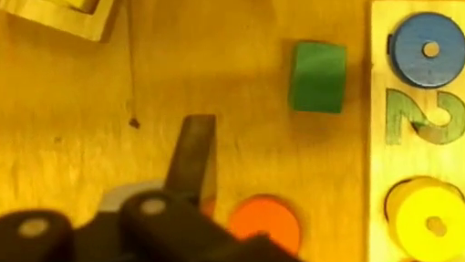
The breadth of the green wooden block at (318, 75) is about twenty-six millimetres.
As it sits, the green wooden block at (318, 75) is twenty-five millimetres tall.
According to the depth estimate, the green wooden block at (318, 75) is three hundred twenty-one millimetres from the camera.
